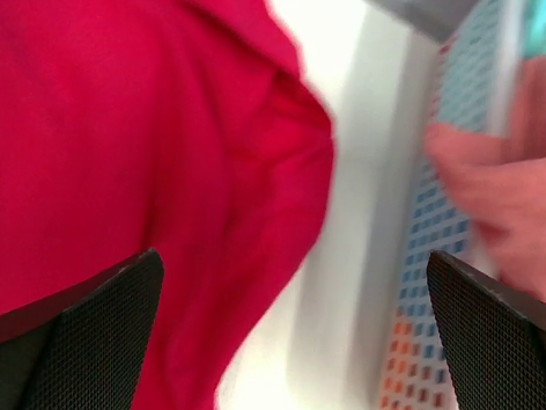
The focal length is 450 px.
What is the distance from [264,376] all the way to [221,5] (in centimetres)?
20.9

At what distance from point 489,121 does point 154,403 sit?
20.9cm

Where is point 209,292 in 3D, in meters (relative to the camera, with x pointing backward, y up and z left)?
(-0.233, -0.044, 0.032)

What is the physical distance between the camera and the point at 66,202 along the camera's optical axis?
0.727 feet

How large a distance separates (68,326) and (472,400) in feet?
0.321

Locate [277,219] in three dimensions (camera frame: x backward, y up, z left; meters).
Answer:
(-0.256, -0.008, -0.003)

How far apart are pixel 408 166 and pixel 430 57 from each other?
9.3cm

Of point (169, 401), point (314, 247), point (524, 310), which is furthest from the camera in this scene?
point (314, 247)

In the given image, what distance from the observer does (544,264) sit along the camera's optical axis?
0.541ft

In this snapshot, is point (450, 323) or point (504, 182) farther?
point (504, 182)

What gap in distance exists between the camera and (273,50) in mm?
258

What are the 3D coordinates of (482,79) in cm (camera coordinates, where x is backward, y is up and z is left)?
(-24.3, 7.0, -11.6)

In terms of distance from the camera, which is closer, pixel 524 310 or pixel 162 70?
pixel 524 310

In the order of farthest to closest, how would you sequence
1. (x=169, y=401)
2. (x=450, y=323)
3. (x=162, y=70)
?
1. (x=162, y=70)
2. (x=169, y=401)
3. (x=450, y=323)

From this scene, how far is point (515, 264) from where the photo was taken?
6.70 inches

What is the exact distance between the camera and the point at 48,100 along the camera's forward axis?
22.7 centimetres

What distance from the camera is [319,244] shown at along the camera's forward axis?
274 millimetres

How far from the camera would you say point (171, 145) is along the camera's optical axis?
0.801 ft

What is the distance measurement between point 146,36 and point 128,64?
0.019m

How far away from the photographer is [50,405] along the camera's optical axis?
89 millimetres

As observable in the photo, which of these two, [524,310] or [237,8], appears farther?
[237,8]

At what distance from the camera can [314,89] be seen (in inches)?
11.49

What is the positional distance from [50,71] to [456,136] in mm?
198
